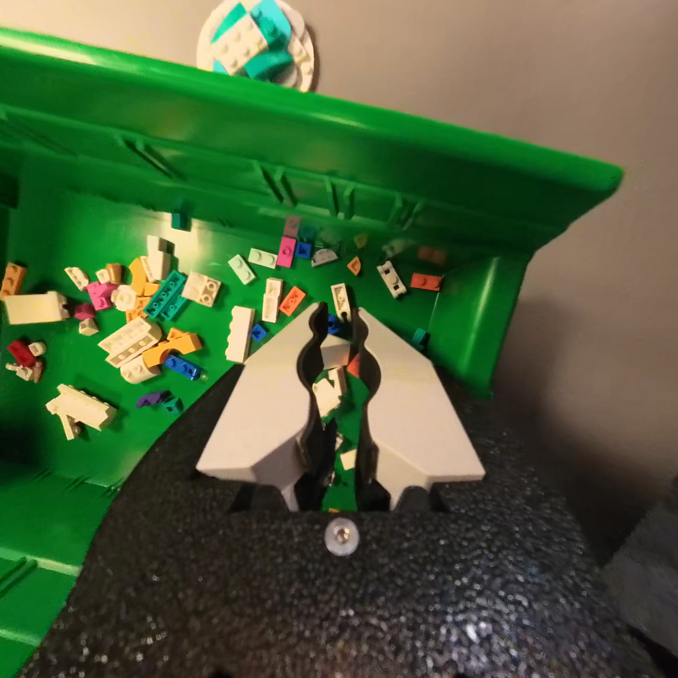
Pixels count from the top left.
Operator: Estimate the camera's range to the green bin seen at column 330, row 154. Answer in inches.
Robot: 3.0 in.
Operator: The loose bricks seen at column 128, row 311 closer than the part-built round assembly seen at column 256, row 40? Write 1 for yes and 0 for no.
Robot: 0
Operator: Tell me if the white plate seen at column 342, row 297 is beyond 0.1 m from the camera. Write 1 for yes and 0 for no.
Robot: 1
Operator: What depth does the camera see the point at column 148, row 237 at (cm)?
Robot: 16.2 cm.
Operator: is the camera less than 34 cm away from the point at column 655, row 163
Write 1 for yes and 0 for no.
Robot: 1
